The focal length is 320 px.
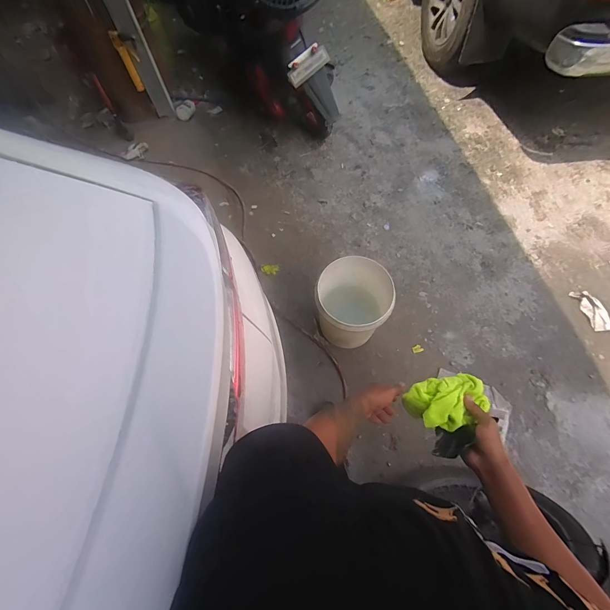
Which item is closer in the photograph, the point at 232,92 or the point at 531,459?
the point at 531,459

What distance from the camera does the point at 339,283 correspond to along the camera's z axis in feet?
4.794

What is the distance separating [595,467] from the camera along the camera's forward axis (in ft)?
4.233

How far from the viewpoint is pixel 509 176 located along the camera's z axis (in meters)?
1.940

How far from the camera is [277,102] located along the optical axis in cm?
184.6

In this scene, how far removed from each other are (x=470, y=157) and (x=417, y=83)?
30.04 inches

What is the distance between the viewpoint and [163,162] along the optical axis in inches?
77.10

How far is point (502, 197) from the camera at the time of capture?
6.217 ft

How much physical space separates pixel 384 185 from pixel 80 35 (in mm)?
1827

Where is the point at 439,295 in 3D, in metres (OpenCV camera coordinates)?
(0.697, -0.050, 1.639)

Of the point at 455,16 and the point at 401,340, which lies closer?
the point at 401,340

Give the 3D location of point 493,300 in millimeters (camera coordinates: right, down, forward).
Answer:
(973, -24, 1628)

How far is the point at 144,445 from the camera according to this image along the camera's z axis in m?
0.297

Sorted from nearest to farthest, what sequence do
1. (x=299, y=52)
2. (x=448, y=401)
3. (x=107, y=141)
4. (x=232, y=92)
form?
(x=448, y=401)
(x=299, y=52)
(x=107, y=141)
(x=232, y=92)

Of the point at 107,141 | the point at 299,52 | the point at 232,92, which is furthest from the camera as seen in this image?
the point at 232,92

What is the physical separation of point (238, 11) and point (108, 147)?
1070 millimetres

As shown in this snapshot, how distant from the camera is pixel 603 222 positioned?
174.0 centimetres

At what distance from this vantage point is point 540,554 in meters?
0.447

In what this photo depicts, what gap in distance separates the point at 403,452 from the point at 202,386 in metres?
1.284

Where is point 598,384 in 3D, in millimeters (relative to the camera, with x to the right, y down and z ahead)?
(1322, 357, 1423)

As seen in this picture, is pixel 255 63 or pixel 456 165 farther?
pixel 456 165

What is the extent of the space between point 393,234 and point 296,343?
0.843 metres

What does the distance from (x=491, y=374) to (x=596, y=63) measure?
1.558 m
